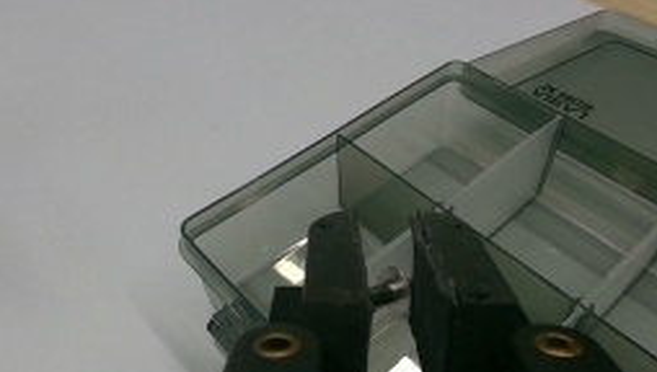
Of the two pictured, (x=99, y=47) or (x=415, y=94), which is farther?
(x=99, y=47)

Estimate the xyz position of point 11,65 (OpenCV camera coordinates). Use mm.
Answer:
(-170, -64, 307)

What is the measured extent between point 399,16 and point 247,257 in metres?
0.20

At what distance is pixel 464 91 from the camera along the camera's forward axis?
22.5 centimetres

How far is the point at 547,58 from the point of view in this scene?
10.42 inches

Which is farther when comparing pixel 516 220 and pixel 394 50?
pixel 394 50

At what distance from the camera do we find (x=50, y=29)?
333mm

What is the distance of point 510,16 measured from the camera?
32.6 cm

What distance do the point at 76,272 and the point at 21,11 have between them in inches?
8.54

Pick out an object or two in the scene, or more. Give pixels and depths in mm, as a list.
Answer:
- box (513,192): 203 mm

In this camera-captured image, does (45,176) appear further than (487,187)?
Yes

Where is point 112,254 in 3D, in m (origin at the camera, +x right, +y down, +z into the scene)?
(-0.082, 0.026, 0.213)

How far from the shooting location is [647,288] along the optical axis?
0.625ft

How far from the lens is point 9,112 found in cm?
27.8

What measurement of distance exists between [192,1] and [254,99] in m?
0.11

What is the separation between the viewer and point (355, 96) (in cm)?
27.8

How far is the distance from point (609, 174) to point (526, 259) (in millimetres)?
41

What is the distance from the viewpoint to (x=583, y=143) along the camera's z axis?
7.63 inches
